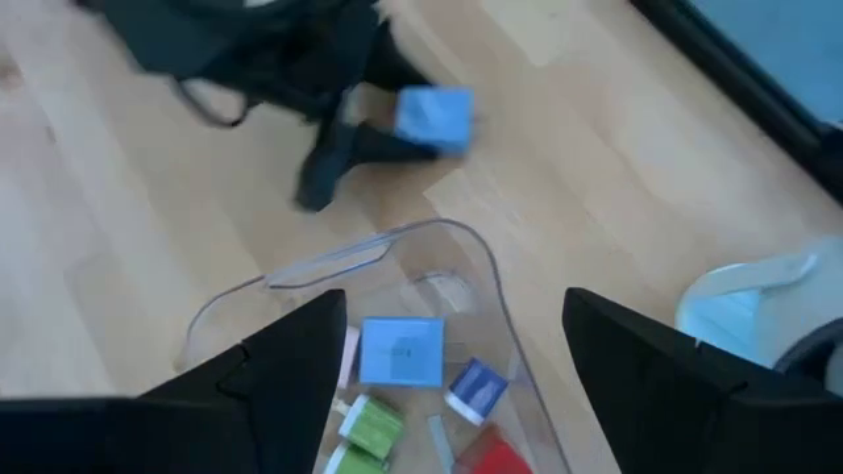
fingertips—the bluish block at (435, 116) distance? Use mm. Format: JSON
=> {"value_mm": 242}
